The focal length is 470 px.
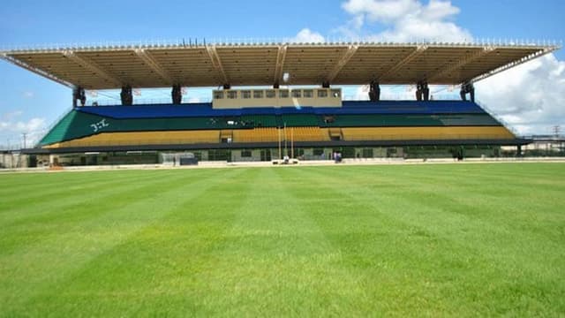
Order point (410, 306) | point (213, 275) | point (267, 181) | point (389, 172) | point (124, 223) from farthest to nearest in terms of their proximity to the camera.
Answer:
1. point (389, 172)
2. point (267, 181)
3. point (124, 223)
4. point (213, 275)
5. point (410, 306)

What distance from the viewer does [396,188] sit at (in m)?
16.8

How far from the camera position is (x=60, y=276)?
584 centimetres

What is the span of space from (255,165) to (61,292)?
53.5 m

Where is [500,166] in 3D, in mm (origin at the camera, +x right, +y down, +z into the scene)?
(18260, 627, 38875)

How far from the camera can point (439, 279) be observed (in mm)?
5332

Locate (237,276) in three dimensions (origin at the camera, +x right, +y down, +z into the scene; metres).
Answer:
(-0.55, 1.44, 5.67)

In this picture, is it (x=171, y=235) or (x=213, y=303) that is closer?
(x=213, y=303)

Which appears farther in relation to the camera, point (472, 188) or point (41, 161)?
point (41, 161)

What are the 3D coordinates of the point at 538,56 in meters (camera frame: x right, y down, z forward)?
(38.29, -15.41, 69.69)

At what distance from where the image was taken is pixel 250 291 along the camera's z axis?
5070 millimetres

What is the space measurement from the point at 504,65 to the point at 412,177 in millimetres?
62794

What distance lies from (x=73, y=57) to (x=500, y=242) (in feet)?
224

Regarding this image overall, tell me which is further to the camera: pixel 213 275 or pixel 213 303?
pixel 213 275

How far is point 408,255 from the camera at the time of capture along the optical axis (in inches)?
253

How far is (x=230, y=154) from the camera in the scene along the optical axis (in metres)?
75.6

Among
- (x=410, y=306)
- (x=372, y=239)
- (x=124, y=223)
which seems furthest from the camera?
(x=124, y=223)

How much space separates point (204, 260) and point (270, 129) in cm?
7212

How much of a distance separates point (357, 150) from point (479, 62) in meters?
23.8

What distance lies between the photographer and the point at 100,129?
77.9 metres

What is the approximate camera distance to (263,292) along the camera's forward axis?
503 centimetres

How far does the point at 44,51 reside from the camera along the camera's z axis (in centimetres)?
6362

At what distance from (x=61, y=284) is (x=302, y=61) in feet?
222
